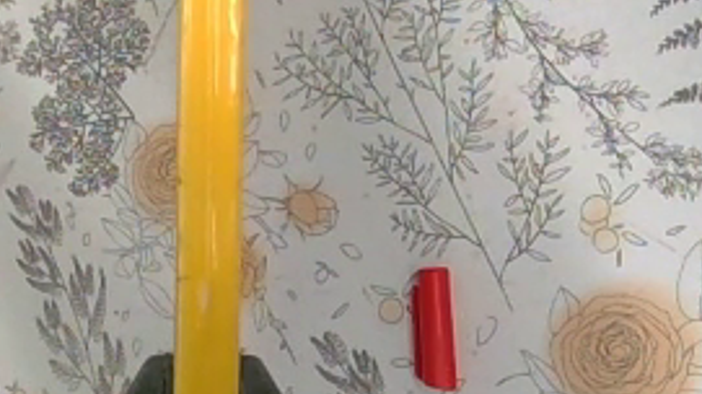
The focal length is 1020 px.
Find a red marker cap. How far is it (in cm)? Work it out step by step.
Pixel: (433, 294)
Edges: (430, 268), (437, 387)
Span in pixels = sqrt((437 - 430)^2 + (387 - 268)^2) = 119 px
Actual span ≈ 4.1 cm
Distance from the camera = focal length * actual span / span in pixels = 1020 * 4.1 / 119 = 35.1 cm
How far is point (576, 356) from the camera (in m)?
0.339
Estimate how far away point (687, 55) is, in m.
0.328
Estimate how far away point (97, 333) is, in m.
0.405
